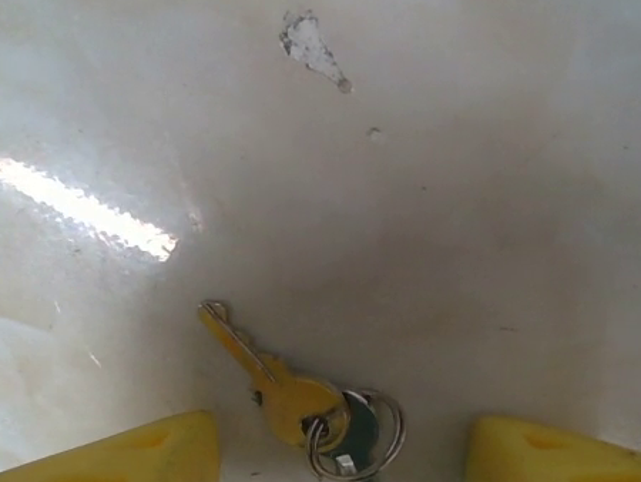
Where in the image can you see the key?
[257,365]

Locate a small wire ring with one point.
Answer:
(358,437)

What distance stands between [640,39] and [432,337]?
0.165 ft

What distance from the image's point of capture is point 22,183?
0.086 meters

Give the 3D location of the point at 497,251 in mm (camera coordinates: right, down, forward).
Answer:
(26, 2, 81)

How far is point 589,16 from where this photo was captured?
7.0cm

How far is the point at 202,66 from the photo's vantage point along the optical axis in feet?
0.254

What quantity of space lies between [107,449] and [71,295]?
0.025 metres

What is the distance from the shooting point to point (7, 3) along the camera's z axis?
78 millimetres

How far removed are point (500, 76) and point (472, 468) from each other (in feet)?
0.207

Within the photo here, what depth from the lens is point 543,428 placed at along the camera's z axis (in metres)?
0.082

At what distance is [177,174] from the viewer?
8.2 cm

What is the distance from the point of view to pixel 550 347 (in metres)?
0.084

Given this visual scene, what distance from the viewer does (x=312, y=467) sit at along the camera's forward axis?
3.73 inches

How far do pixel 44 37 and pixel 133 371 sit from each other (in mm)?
52

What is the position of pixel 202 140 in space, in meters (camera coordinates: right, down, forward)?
(-0.017, -0.014, 0.081)
